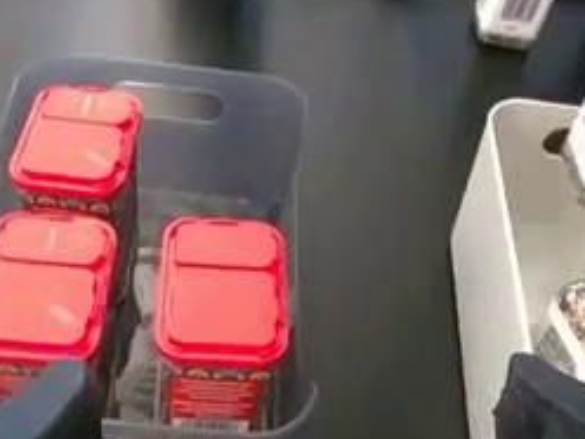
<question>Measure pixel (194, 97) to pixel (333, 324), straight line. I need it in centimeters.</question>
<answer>Around 13.4 cm</answer>
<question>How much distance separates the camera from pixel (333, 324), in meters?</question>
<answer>Around 0.391 m</answer>
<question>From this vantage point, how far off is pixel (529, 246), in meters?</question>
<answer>Around 0.447 m</answer>
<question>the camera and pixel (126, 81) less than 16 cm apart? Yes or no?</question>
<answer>No</answer>
